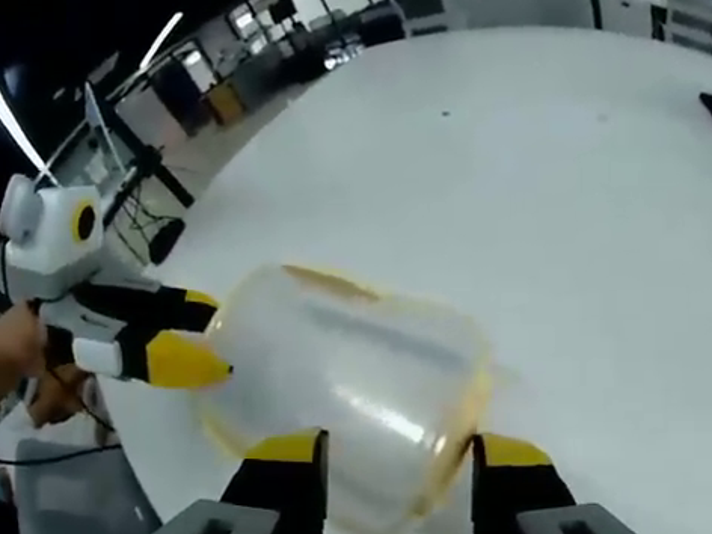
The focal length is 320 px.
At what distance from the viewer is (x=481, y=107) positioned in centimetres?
36.0

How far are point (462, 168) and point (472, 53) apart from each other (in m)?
0.435

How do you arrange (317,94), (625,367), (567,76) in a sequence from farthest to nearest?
(317,94) → (567,76) → (625,367)

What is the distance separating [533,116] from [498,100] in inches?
2.80

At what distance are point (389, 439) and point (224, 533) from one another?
13.3cm

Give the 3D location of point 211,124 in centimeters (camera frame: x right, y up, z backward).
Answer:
(-250.5, 245.6, -470.3)

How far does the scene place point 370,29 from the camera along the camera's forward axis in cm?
354.4

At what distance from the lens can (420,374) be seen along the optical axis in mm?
179

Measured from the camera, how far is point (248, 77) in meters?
4.101

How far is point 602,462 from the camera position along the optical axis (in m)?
0.109

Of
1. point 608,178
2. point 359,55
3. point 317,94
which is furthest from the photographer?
point 359,55

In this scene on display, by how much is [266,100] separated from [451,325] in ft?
17.092

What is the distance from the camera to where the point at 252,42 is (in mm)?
4108

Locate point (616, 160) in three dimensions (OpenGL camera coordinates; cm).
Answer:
(24.5, 11.2, -22.1)

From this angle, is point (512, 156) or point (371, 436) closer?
point (371, 436)

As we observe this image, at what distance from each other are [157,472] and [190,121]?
18.800 ft

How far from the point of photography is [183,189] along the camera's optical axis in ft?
2.611

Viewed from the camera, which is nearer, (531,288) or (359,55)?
(531,288)

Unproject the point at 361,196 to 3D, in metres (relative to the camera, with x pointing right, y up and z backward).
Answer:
(0.005, 0.075, -0.337)

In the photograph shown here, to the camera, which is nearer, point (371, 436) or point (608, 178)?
point (371, 436)

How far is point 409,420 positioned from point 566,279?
140mm

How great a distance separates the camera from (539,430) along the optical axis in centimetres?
13.9

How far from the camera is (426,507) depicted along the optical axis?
0.137 metres
